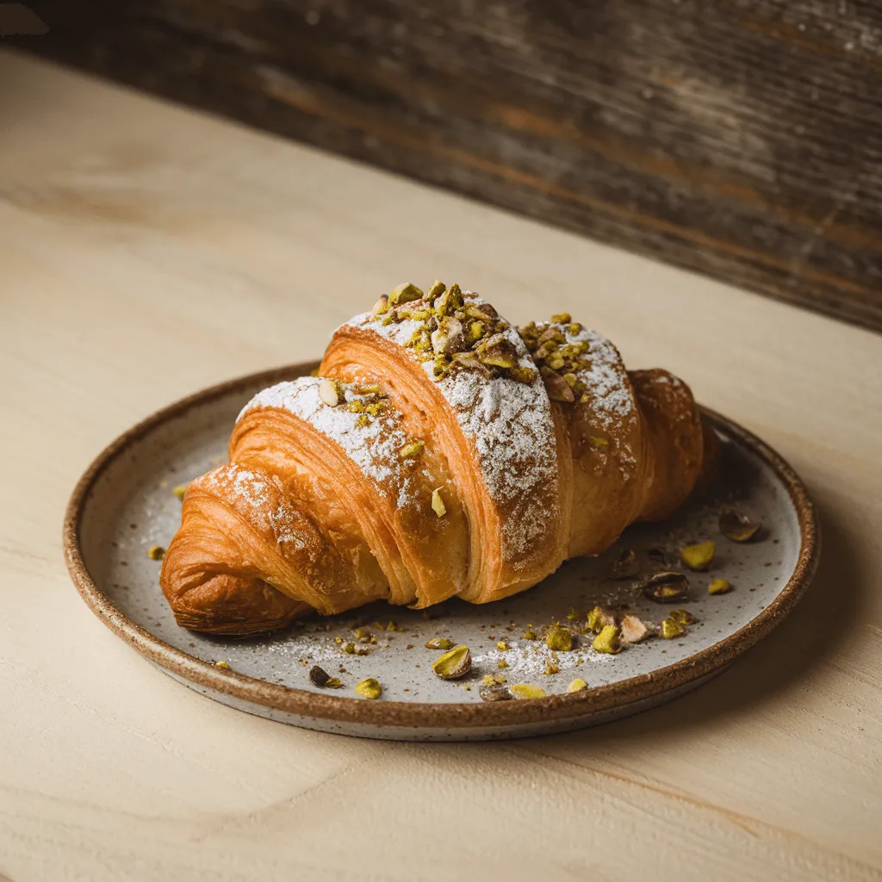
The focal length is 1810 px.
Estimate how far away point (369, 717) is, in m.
0.460
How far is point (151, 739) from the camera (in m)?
0.482
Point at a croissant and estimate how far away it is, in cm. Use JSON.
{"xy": [430, 468], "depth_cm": 50.8}
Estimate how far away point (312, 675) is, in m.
0.485
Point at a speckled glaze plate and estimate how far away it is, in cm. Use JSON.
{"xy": [398, 649], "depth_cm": 50.3}
